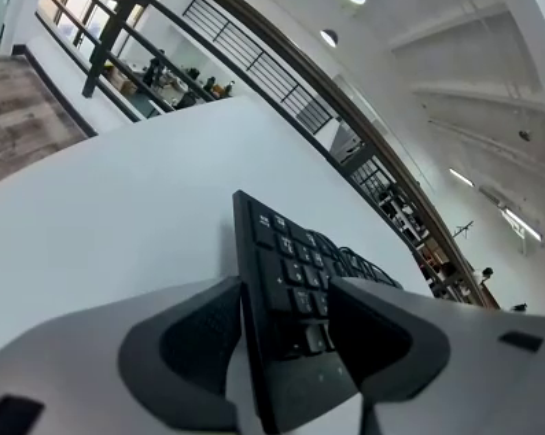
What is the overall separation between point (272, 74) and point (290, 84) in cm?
50.6

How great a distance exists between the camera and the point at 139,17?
2631mm

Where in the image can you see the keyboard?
(293, 275)

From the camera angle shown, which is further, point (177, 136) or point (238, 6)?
point (238, 6)

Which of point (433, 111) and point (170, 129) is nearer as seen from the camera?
point (170, 129)

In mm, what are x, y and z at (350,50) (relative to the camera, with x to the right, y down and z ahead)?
(1754, -3720, 3549)

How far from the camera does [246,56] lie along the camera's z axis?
13.244 ft

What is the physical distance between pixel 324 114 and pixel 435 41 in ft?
10.13

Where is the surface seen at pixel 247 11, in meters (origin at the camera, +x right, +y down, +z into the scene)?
(-0.095, -0.677, 0.489)

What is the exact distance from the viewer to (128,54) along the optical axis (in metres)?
3.13

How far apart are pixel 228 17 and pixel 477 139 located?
6.20 meters

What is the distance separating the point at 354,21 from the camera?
10.012ft

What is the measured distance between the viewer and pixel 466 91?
230.7 cm

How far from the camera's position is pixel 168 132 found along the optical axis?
169 mm

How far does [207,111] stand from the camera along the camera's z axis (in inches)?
10.18

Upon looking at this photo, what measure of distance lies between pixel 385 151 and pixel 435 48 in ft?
12.70

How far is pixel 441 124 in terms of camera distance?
12.602ft

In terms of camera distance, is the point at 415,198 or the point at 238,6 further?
the point at 415,198
